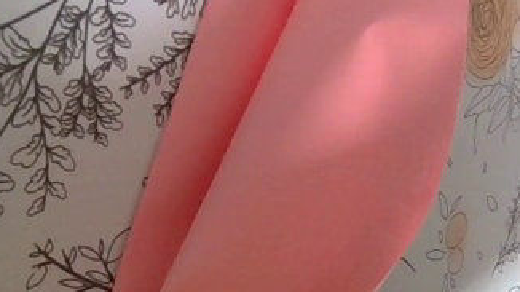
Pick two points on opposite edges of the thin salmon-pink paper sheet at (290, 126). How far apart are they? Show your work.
Real span ~ 4.9 cm
Endpoints: (179, 89), (439, 177)
Span in pixels = sqrt((439 - 179)**2 + (177 - 89)**2) = 274 px
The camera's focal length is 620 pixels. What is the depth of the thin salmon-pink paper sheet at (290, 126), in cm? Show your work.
Distance from the camera = focal length * real span / span in pixels = 620 * 4.9 / 274 = 11.1 cm
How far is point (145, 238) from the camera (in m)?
0.104
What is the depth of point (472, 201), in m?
0.197
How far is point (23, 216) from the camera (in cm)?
8.9
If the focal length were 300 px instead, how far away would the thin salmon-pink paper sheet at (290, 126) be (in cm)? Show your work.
Distance from the camera = focal length * real span / span in pixels = 300 * 4.9 / 274 = 5.4 cm
